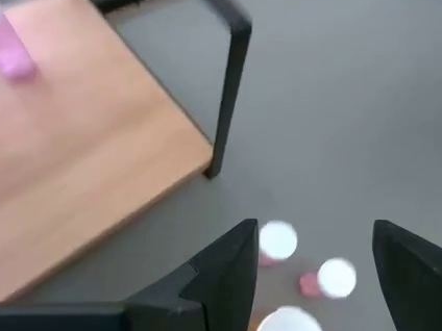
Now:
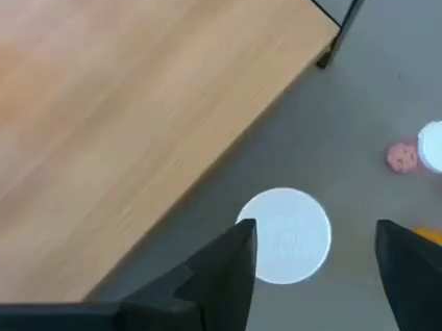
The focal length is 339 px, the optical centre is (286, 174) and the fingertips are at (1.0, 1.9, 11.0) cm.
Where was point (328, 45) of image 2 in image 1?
[206, 160]
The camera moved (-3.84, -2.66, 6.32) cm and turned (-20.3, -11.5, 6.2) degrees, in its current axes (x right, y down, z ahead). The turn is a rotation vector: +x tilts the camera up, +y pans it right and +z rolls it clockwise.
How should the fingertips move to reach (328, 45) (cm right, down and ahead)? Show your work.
Match in image 1: (206, 160)
Lens distortion: small
Without the rotation = (206, 160) rotated by (20.3, 11.5, -6.2) degrees = (265, 40)
Parallax in x = 265 - 328 = -63 px
Pixels from centre = 265 - 286 = -21 px
Depth = (focal length × move right - pixels from centre × move ahead) / parallax = (339 × (-3.84) - (-21) × 6.32) / (-63) = (-1301.76 - (-132.72)) / (-63) = -1169.04 / (-63) = 18.6 cm
Right of the camera = (x - centre x) × depth / focal length = (328 - 286) × 18.6 / 339 = 2.3 cm
Down from the camera = (y - centre y) × depth / focal length = (45 - 174) × 18.6 / 339 = -7.1 cm
From the fingertips = (right, down, depth) - fingertips = (2.3, -7.1, 18.6) - (1.0, 1.9, 11.0) = (1.3, -9.0, 7.6) cm
Between the fingers? no
